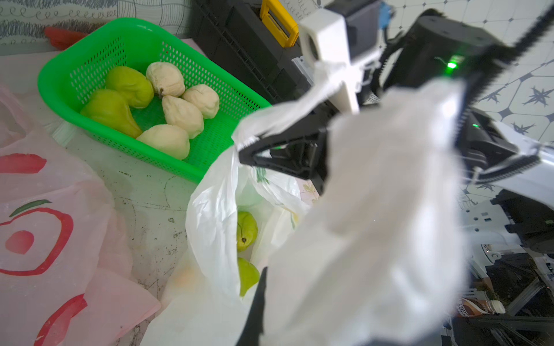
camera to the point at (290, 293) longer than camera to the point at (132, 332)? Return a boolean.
false
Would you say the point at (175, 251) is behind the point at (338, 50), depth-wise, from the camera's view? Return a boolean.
true
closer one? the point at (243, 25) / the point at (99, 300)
the point at (99, 300)
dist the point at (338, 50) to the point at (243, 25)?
17.8 inches
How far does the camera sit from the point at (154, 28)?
15.2 inches
